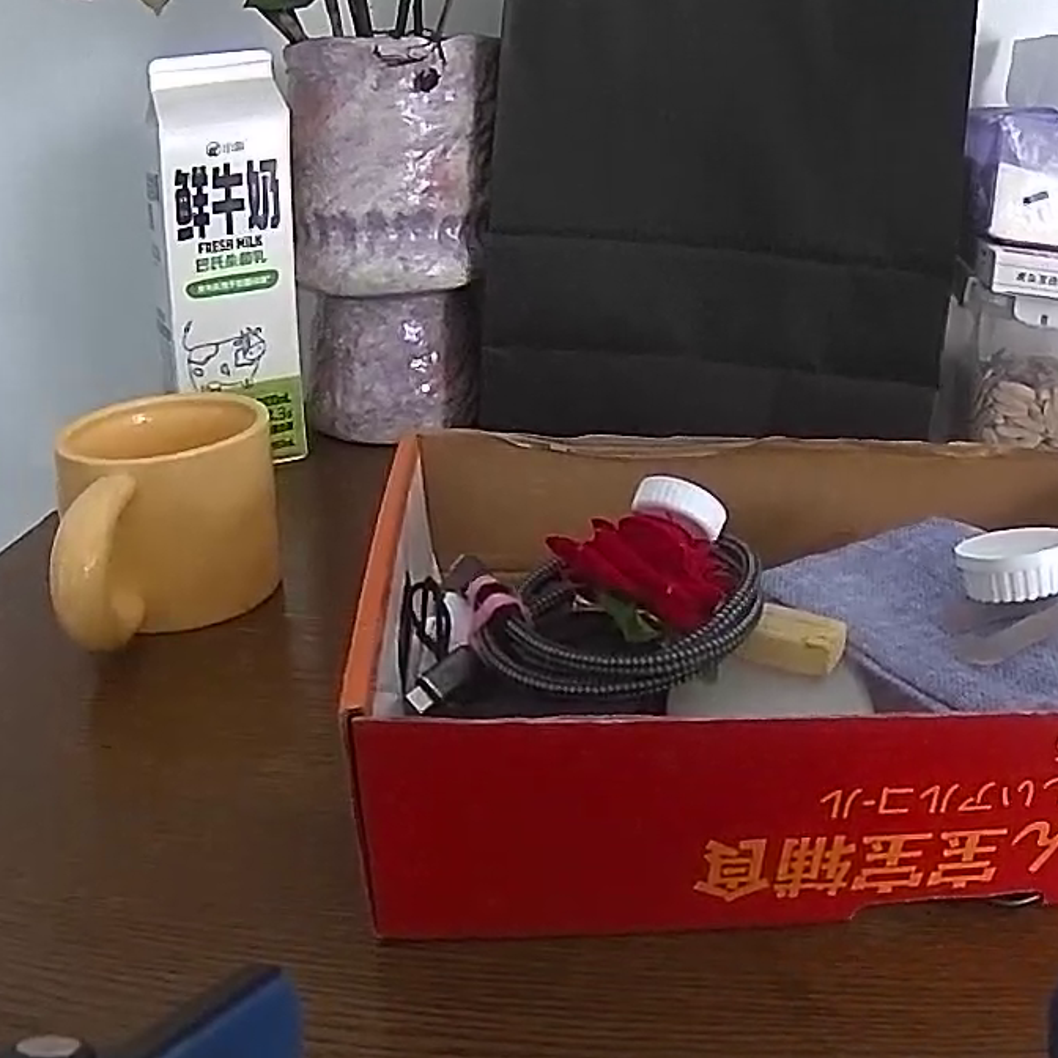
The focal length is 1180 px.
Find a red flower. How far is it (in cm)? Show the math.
Position in the image: (646, 562)
Endpoints: (590, 537), (724, 599)
Span in the image = sqrt((724 - 590)^2 + (599 - 537)^2) = 148 px
Actual span: about 4.4 cm
Depth = focal length * actual span / span in the image = 1180 * 4.4 / 148 = 35.1 cm
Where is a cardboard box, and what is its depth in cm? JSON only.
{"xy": [548, 825], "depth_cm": 29.0}
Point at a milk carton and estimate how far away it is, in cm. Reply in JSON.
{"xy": [216, 107], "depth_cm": 53.6}
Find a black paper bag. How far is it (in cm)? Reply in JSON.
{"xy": [732, 85], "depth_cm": 56.6}
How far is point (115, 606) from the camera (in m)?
0.412
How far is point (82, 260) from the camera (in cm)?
73.8
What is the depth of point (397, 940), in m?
0.309
